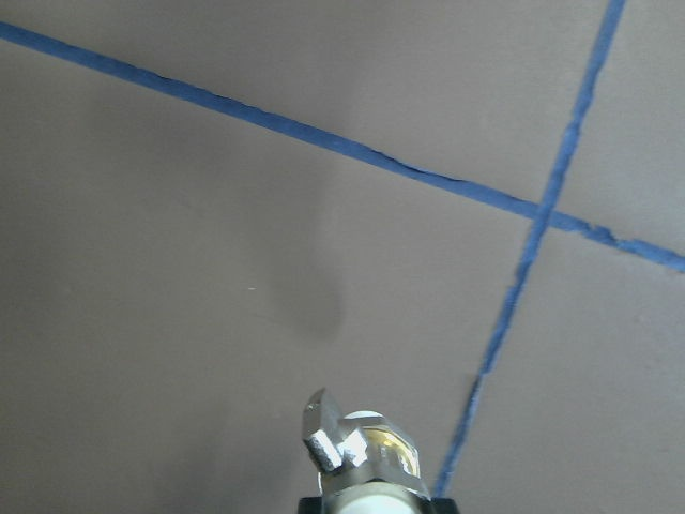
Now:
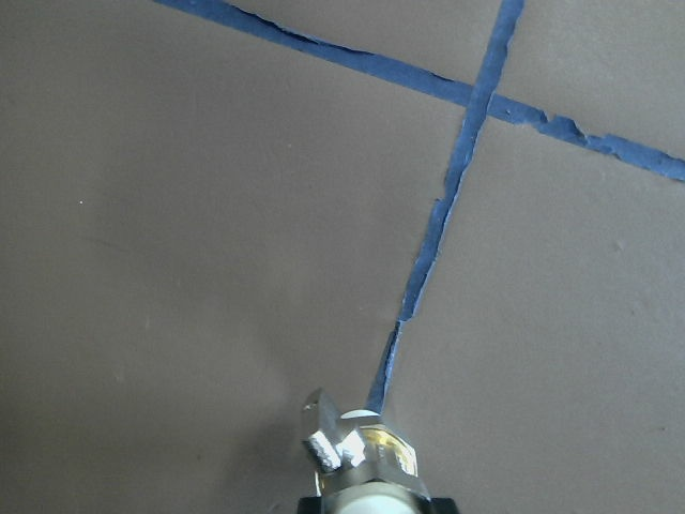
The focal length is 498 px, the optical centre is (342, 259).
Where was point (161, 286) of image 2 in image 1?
[308, 349]
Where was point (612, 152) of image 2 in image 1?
[636, 252]
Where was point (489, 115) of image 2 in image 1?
[549, 225]
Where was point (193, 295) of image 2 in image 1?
[331, 355]
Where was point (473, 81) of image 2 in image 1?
[538, 201]
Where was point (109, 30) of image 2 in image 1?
[272, 161]
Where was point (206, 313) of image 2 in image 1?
[340, 368]
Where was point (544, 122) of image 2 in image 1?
[588, 230]
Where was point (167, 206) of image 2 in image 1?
[313, 291]
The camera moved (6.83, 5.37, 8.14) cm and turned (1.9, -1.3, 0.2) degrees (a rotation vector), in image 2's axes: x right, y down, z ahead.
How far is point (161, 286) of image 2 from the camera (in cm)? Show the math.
In image 1: (308, 349)
Lens distortion: small
With the camera's turn undone = (308, 349) rotated by (-1.9, 1.3, -0.2) degrees = (319, 366)
Parallax in x = 319 - 161 = 158 px
Pixels from centre = 319 - 342 = -23 px
Depth = (focal length * move right - pixels from centre * move ahead) / parallax = (498 * 6.83 - (-23) * 8.14) / 158 = (3401.34 - (-187.22)) / 158 = 3588.56 / 158 = 22.7 cm
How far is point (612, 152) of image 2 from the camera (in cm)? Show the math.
In image 1: (636, 252)
Lens distortion: small
With the camera's turn undone = (636, 252) rotated by (-1.9, 1.3, -0.2) degrees = (651, 267)
Parallax in y = 267 - 152 = 115 px
Pixels from centre = 267 - 259 = 8 px
Depth = (focal length * move down - pixels from centre * move ahead) / parallax = (498 * 5.37 - 8 * 8.14) / 115 = (2674.26 - 65.12) / 115 = 2609.14 / 115 = 22.7 cm
